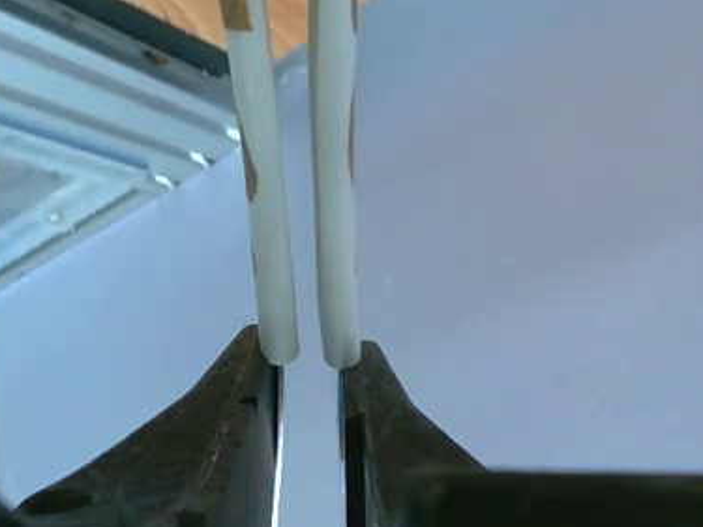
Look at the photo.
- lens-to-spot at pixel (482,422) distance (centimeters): 36.5
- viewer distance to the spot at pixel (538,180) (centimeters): 36.3
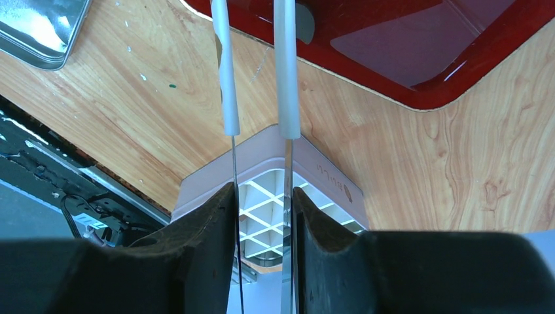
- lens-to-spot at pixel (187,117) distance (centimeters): 27.9
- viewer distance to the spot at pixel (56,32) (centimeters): 21.0
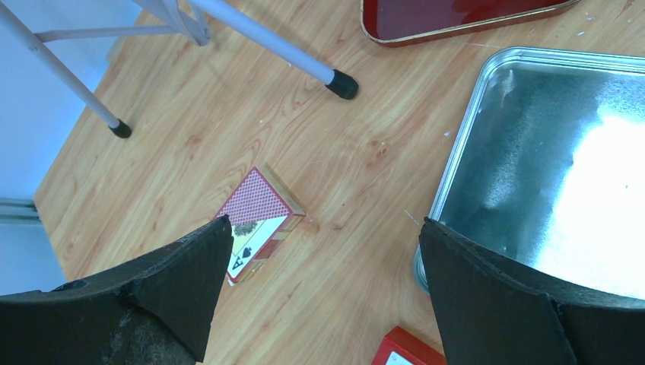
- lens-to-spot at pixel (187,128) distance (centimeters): 38.9
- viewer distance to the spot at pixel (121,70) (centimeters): 47.3
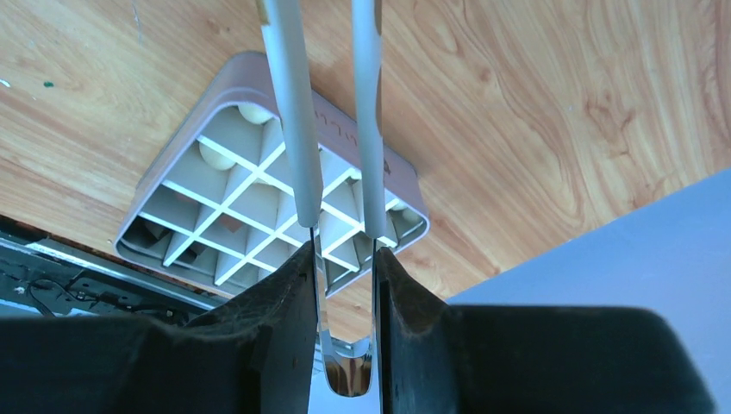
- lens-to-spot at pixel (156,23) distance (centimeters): 21.7
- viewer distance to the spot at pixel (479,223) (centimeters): 38.9
